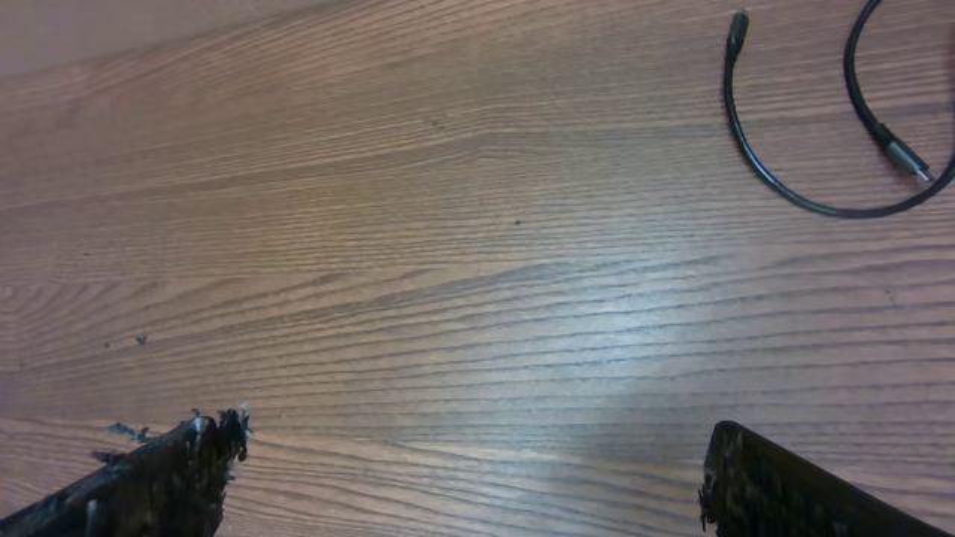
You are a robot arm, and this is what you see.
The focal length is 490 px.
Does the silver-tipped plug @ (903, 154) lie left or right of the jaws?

Right

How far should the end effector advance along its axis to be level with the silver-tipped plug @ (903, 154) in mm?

About 201mm

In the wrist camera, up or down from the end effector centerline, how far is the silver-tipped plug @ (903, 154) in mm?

Up by 16mm

